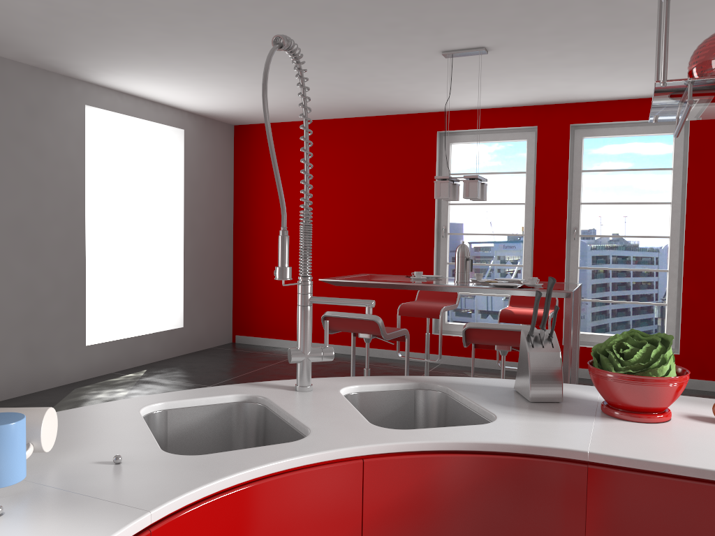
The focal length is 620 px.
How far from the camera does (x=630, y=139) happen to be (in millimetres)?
5758

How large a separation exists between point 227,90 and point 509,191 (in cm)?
289

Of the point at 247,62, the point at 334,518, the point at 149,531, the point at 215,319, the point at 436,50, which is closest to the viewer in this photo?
the point at 149,531

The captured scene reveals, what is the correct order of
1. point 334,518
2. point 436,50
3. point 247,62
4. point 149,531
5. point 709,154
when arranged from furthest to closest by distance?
point 709,154 → point 247,62 → point 436,50 → point 334,518 → point 149,531

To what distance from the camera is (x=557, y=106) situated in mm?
5887

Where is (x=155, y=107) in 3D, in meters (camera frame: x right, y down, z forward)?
(-2.00, -1.59, 6.14)

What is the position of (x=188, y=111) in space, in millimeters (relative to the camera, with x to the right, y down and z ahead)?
(-1796, -1662, 6567)

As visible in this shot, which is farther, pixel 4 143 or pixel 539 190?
pixel 539 190

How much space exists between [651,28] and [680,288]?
275 cm

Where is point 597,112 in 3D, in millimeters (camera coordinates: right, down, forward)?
(2227, -1442, 5749)

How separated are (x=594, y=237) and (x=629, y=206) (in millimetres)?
419

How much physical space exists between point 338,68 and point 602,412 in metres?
3.85

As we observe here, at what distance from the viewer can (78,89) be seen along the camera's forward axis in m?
5.28

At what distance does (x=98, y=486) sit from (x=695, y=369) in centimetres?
567

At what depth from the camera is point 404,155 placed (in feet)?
21.4

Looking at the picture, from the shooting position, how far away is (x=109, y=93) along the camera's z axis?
5.59m

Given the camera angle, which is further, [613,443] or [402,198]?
[402,198]

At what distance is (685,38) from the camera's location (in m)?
3.94

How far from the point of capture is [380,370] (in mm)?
6038

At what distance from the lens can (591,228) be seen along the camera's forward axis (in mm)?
5925

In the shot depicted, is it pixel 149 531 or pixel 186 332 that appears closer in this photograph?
pixel 149 531

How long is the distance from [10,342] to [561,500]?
4688 millimetres

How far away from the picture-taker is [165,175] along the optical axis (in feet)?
21.9
